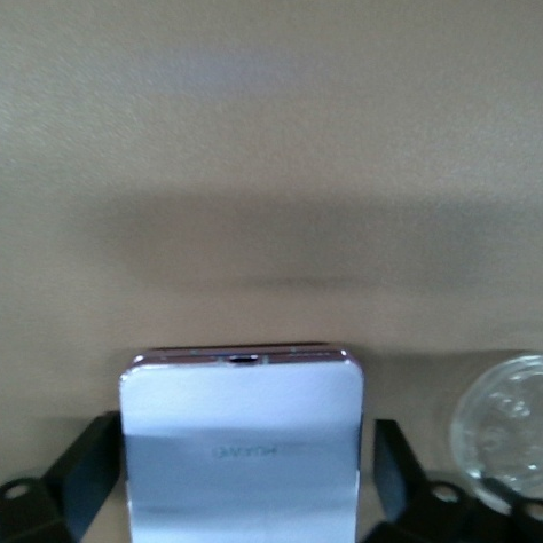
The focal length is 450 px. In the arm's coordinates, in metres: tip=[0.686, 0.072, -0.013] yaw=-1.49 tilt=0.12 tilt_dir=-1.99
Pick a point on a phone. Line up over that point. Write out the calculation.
Phone: pixel (241, 447)
Where the gripper would land: (250, 431)
Error right in the image ≈ -0.004 m
Error up in the image ≈ 0.008 m, ignoring height (the point only appears below the landing spot because of the viewpoint)
Image right, in the arm's axes = (cos(yaw), sin(yaw)) = (cos(-1.49), sin(-1.49)) = (0.081, -0.997)
Image up, in the arm's axes = (-sin(yaw), cos(yaw)) = (0.997, 0.081)
Move = error right · image right + error up · image up = -0.004 · (0.081, -0.997) + 0.008 · (0.997, 0.081) = (0.008, 0.005) m
Target = tip + move = (0.686, 0.072) + (0.008, 0.005) = (0.694, 0.077) m
Distance to move = √(0.008² + 0.005²) = 0.009 m
Lined up before moving (within 0.02 m)? 0.009 < 0.02, so yes
